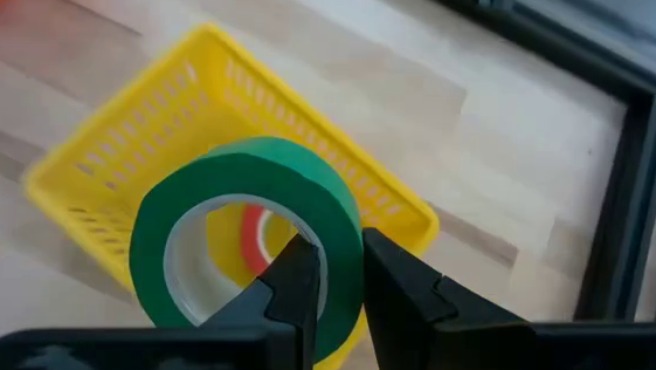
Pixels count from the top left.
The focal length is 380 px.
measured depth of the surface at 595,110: 29 centimetres
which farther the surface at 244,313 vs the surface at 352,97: The surface at 352,97
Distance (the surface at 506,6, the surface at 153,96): 25 centimetres
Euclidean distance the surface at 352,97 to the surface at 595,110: 19 centimetres
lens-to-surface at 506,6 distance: 27 centimetres
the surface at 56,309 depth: 20 centimetres
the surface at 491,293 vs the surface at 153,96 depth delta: 7 centimetres
